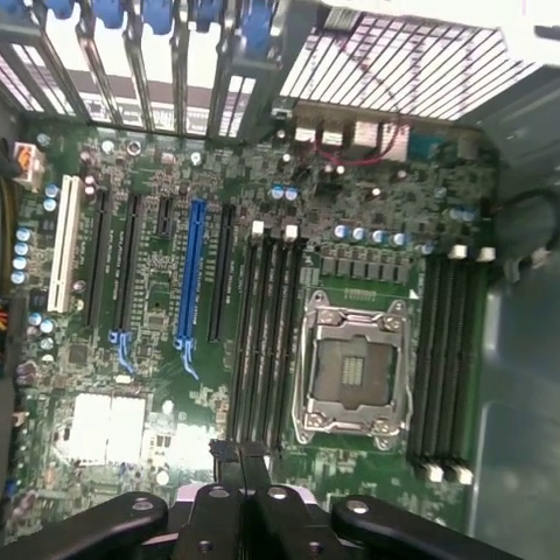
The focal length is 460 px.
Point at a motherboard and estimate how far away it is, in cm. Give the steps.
Position in the image: (219, 292)
Endpoints: (26, 331), (418, 344)
Apparent size = sqrt((418 - 26)**2 + (344 - 331)**2) = 392 px
Real size ~ 26.0 cm
Distance = focal length * real size / apparent size = 460 * 26.0 / 392 = 30.5 cm
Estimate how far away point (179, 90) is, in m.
0.24
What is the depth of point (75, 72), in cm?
23.1
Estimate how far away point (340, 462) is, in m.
0.31
